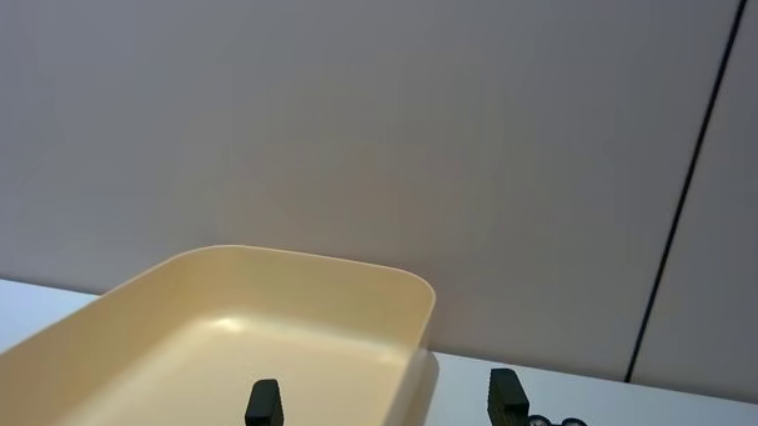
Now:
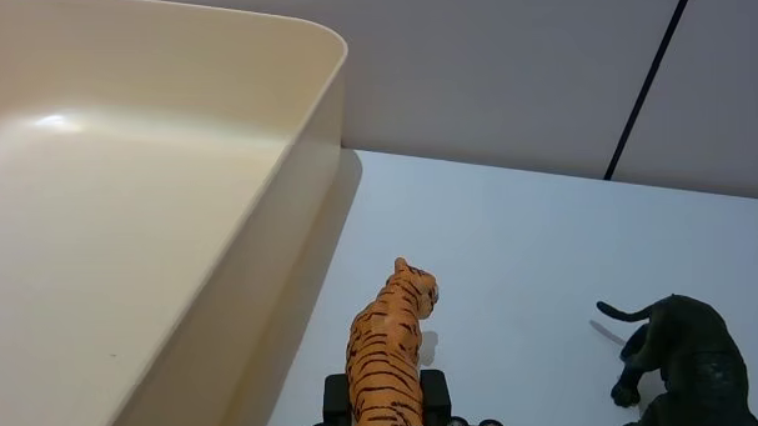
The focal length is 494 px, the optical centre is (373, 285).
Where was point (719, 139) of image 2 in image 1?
[708, 357]
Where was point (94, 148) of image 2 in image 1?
[251, 342]
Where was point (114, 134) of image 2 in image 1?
[264, 332]
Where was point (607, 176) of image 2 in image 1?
[627, 379]
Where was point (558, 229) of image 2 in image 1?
[588, 421]
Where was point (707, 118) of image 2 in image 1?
[695, 342]
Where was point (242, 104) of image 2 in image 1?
[357, 317]
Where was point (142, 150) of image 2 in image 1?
[284, 345]
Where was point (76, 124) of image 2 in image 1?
[239, 324]
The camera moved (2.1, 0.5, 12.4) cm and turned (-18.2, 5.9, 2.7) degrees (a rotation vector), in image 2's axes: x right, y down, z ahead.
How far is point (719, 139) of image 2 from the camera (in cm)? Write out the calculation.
Match in image 1: (708, 357)
Lens distortion: small
With the camera's turn undone = (708, 357) rotated by (18.2, -5.9, -2.7) degrees = (640, 185)
Disparity in x = 640 − 719 = -79 px
Pixels from centre = 640 − 373 = 267 px
Depth = (focal length × move right − pixels from centre × move ahead) / disparity = (494 × 2.1 − 267 × 12.4) / (-79) = (1037.4 − 3310.8) / (-79) = -2273.4 / (-79) = 28.8 cm
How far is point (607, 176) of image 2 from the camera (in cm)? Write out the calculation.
Match in image 1: (627, 379)
Lens distortion: small
With the camera's turn undone = (627, 379) rotated by (18.2, -5.9, -2.7) degrees = (565, 210)
Disparity in x = 565 − 607 = -42 px
Pixels from centre = 565 − 373 = 192 px
Depth = (focal length × move right − pixels from centre × move ahead) / disparity = (494 × 2.1 − 192 × 12.4) / (-42) = (1037.4 − 2380.8) / (-42) = -1343.4 / (-42) = 32.0 cm
